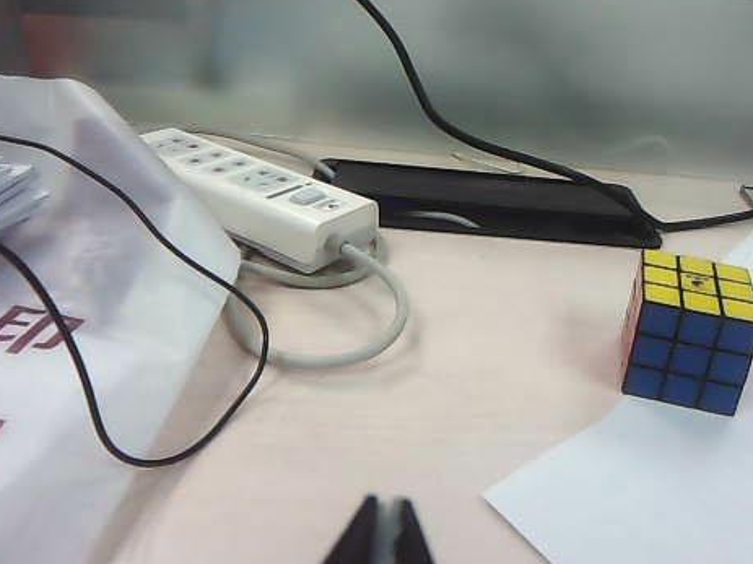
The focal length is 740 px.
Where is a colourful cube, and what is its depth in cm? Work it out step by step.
Pixel: (693, 325)
Endpoints: (675, 404), (707, 260)
Size in the image = √((707 − 675)² + (404 − 260)²) = 148 px
Real size ≈ 7.8 cm
Distance = focal length × real size ÷ size in the image = 740 × 7.8 ÷ 148 = 39.0 cm
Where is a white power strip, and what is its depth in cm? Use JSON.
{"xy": [274, 208], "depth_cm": 43.2}
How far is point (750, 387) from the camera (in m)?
0.399
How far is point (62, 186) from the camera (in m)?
0.408
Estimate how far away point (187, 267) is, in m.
0.362
